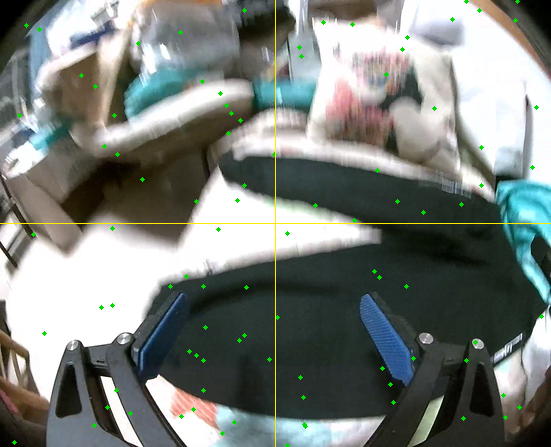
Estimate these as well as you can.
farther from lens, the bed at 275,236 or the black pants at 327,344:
The bed
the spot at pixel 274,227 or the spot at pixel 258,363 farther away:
The spot at pixel 274,227
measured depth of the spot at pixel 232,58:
54cm
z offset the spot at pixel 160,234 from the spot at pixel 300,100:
29cm
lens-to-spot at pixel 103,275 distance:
57cm
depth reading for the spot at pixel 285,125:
44cm
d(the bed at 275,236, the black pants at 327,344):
13cm
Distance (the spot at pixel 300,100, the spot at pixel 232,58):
38cm
